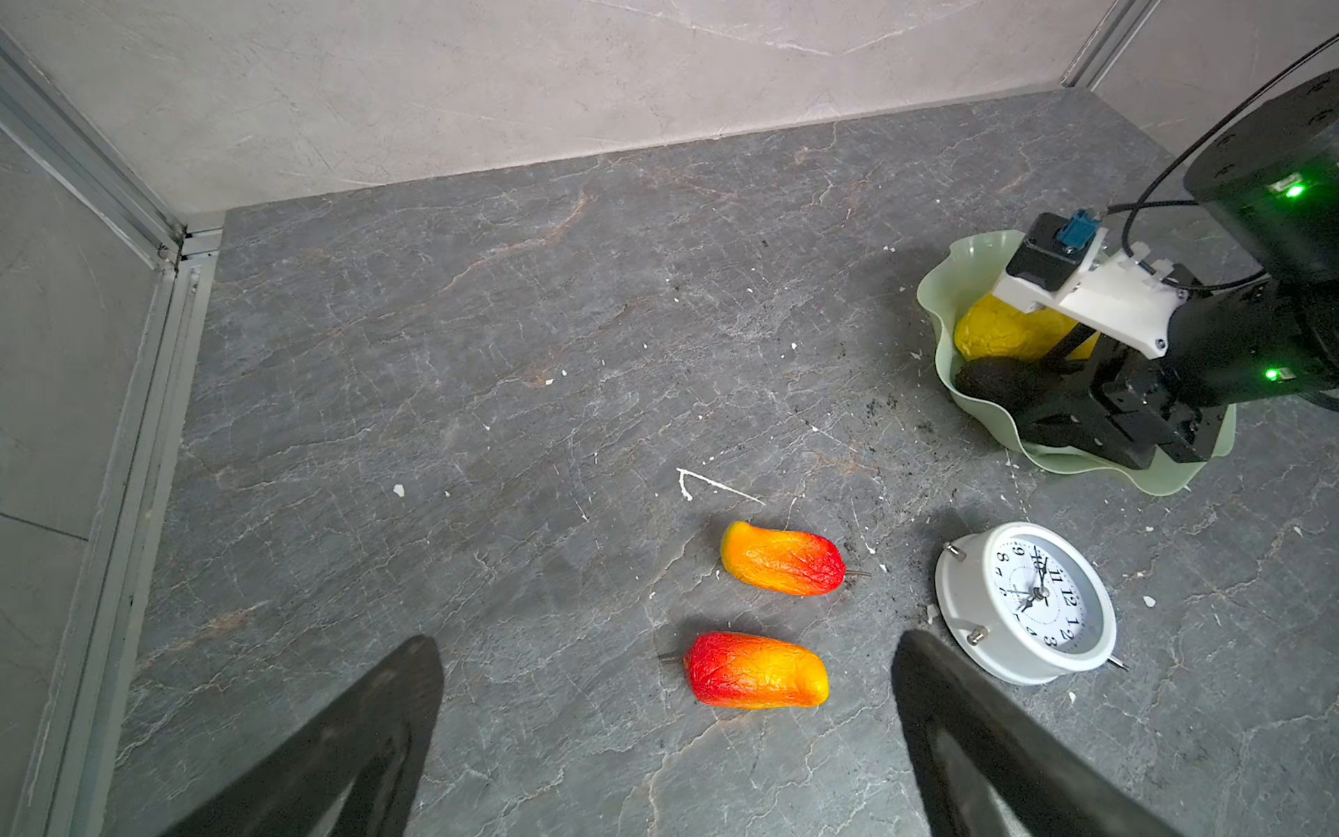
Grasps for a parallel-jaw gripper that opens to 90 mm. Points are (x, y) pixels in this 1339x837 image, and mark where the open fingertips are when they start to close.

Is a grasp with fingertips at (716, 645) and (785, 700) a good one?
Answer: No

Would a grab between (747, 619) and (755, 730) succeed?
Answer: Yes

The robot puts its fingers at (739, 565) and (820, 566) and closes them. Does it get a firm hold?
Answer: No

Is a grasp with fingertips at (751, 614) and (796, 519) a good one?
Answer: Yes

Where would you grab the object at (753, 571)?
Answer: [[778, 523], [781, 612]]

